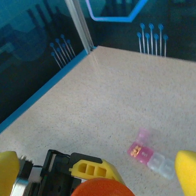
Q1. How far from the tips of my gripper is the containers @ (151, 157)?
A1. The fingertips are 13.4in from the containers @ (151, 157).

